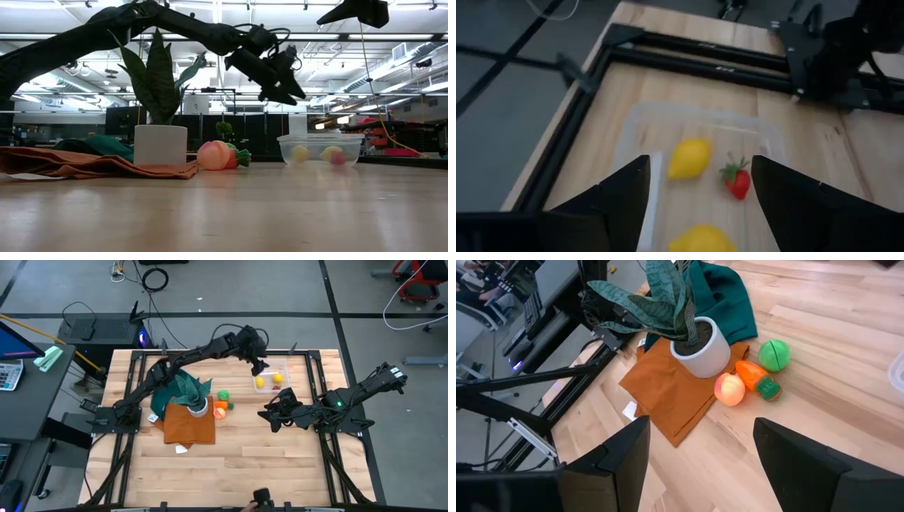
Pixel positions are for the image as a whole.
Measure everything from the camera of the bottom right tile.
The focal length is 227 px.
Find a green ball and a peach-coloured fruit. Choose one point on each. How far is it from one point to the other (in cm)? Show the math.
Green ball: pixel (774, 354), depth: about 34.9 cm
Peach-coloured fruit: pixel (728, 389), depth: about 36.2 cm
Difference in the image plane: about 8.8 cm
Depth difference = 36.2 - 34.9 = 1.3 cm
Distance = sqrt(difference in the image plane^2 + depth difference^2) = sqrt(8.8^2 + 1.3^2) = 8.9 cm
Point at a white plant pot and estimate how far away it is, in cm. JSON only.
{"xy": [700, 349], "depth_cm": 40.0}
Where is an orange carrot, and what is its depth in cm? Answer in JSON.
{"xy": [755, 375], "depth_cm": 35.6}
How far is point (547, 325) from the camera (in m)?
0.912
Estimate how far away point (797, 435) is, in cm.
8.5
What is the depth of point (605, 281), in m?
0.352
